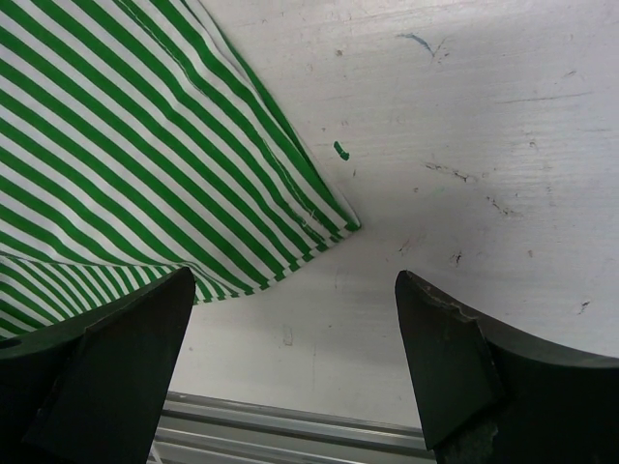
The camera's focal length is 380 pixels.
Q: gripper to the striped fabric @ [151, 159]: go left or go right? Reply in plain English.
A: From the hand's current position, the striped fabric @ [151, 159] is to the left.
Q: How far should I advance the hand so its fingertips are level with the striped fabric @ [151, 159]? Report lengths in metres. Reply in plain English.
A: Counting only the direction the gripper points, the striped fabric @ [151, 159] is ahead of the jaw tips by 0.055 metres.
